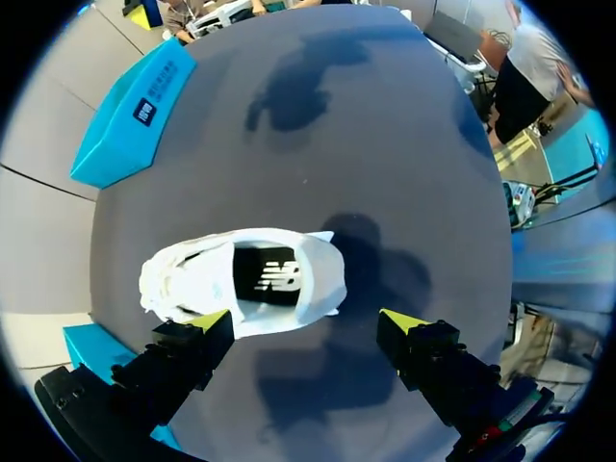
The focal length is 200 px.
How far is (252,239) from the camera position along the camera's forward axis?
6.47 inches

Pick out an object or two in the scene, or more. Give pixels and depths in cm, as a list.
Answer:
- dark insole (269, 275): 19.9 cm

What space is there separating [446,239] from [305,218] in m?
0.181

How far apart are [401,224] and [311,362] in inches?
7.95

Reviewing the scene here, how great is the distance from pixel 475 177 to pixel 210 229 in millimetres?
396

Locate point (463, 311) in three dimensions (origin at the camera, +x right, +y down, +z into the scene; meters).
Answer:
(0.205, 0.099, 0.193)

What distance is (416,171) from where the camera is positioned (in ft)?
0.755

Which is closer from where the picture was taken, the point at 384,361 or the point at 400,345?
the point at 400,345

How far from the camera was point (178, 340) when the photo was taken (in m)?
0.057

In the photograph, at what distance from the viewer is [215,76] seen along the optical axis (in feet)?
1.091

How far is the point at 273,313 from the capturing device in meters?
0.166

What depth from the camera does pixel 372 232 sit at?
23.0cm

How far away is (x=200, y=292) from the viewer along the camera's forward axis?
16.1 cm

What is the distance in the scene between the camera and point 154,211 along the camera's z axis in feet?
0.970

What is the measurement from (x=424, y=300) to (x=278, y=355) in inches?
7.63

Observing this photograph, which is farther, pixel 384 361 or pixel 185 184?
pixel 185 184

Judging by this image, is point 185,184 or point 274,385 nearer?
point 274,385

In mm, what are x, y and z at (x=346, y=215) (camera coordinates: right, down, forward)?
(47, -24, 238)
